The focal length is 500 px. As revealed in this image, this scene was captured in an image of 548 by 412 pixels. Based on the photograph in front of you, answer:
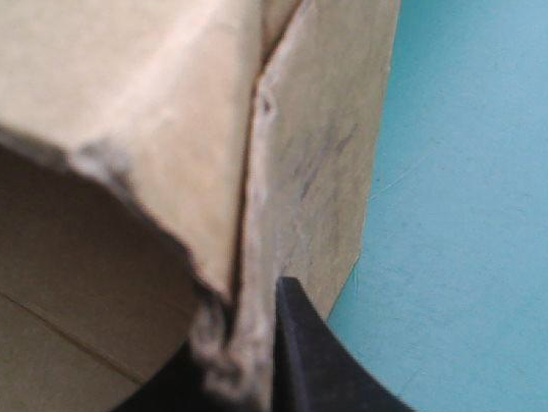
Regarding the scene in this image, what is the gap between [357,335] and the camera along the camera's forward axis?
233 mm

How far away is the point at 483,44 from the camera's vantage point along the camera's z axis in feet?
1.026

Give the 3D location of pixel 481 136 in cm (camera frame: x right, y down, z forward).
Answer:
(11.4, -3.9, 28.1)

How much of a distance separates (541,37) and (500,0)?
1.54 inches

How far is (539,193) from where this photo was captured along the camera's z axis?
26.1 cm

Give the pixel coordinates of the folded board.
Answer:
(166, 92)

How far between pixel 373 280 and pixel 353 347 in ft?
0.108

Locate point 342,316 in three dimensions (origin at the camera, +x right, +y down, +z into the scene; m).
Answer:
(0.032, 0.051, 0.238)

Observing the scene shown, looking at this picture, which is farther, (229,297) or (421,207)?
(421,207)

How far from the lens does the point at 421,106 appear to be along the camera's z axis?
11.57 inches

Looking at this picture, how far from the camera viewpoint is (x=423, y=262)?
0.248 metres

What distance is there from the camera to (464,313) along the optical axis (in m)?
0.235

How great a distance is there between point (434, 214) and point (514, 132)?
0.070m

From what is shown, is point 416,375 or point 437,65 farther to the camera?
point 437,65

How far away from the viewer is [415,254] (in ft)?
0.822

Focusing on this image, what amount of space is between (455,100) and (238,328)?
25.1 centimetres

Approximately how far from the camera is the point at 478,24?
32.1 cm

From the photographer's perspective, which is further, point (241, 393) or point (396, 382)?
point (396, 382)
